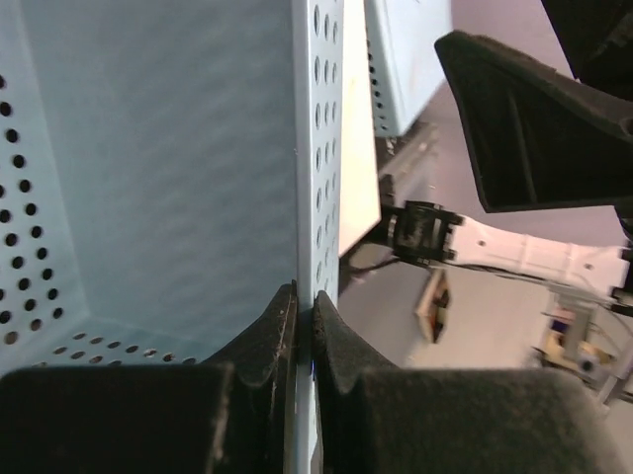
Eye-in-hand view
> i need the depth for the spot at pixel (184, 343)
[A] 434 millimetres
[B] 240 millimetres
B
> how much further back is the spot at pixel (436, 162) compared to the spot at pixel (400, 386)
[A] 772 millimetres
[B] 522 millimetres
A
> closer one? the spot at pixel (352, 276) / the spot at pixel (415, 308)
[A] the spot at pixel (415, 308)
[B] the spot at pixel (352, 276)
B
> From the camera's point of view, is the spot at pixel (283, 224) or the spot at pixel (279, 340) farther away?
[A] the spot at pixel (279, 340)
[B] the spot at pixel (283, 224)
B
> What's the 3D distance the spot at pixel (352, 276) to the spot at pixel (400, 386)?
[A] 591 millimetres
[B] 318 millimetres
A
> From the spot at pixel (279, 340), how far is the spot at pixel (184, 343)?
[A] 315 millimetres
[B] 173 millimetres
B
